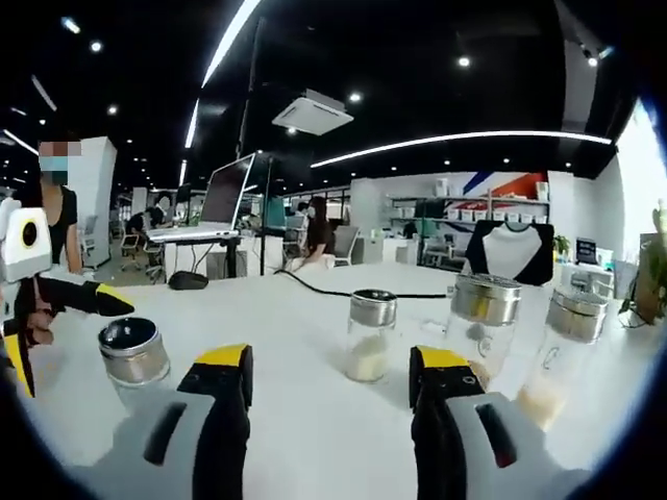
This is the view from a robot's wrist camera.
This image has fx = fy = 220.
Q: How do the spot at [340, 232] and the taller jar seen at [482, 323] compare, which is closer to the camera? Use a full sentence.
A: Looking at the spot at [340, 232] and the taller jar seen at [482, 323], the camera sits closer to the taller jar seen at [482, 323].
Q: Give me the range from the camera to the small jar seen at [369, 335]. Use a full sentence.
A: The distance between the lens and the small jar seen at [369, 335] is 182 mm.
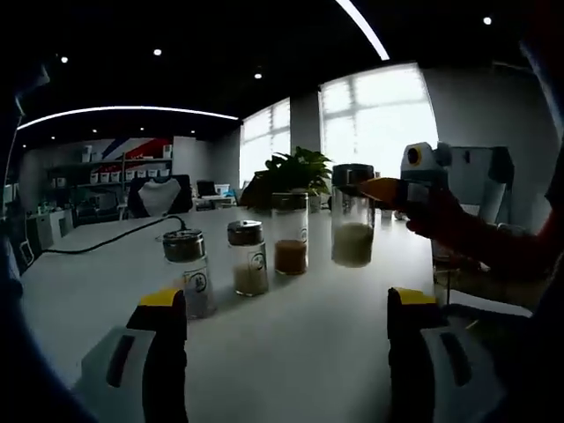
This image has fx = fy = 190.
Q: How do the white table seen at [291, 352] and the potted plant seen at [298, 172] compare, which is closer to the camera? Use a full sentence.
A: Looking at the white table seen at [291, 352] and the potted plant seen at [298, 172], the camera sits closer to the white table.
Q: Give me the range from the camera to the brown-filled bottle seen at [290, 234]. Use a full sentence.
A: The distance between the lens and the brown-filled bottle seen at [290, 234] is 263 mm.
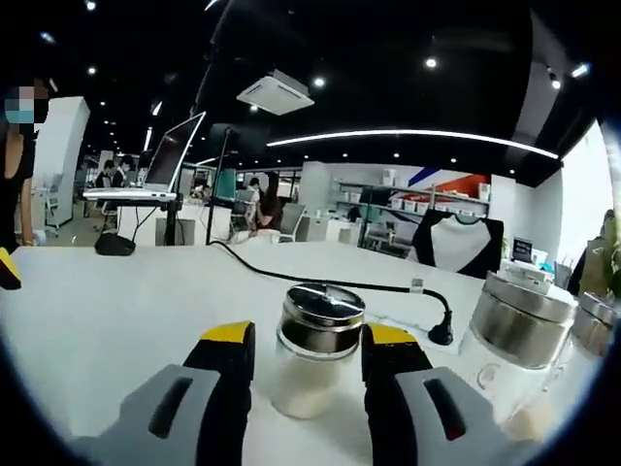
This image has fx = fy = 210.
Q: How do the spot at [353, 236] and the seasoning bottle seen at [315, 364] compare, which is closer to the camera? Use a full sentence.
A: Looking at the spot at [353, 236] and the seasoning bottle seen at [315, 364], the camera sits closer to the seasoning bottle seen at [315, 364].
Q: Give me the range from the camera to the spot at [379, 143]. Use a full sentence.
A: The distance between the lens and the spot at [379, 143] is 4414 mm.
